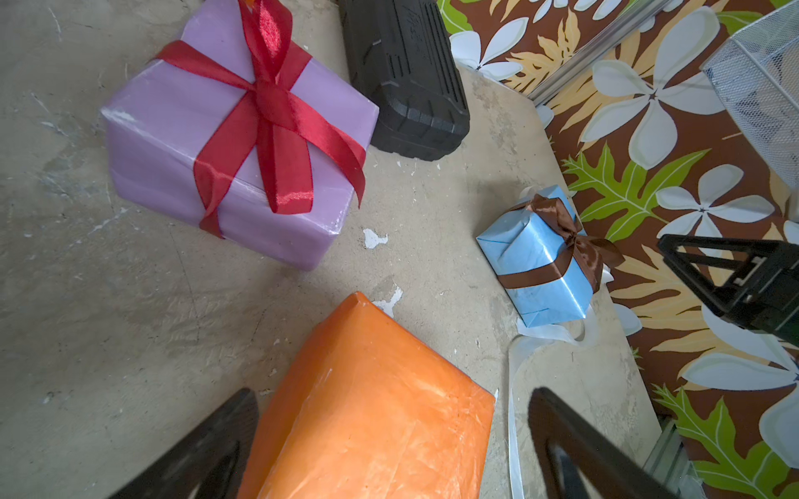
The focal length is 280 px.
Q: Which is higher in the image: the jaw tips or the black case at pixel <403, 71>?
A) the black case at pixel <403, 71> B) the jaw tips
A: A) the black case at pixel <403, 71>
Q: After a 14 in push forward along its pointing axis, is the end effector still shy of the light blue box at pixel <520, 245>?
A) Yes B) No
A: B) No
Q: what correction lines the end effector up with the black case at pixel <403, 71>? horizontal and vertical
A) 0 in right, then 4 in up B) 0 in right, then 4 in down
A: A) 0 in right, then 4 in up
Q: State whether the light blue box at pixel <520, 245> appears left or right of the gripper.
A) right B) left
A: A) right
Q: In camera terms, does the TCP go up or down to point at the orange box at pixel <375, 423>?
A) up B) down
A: B) down
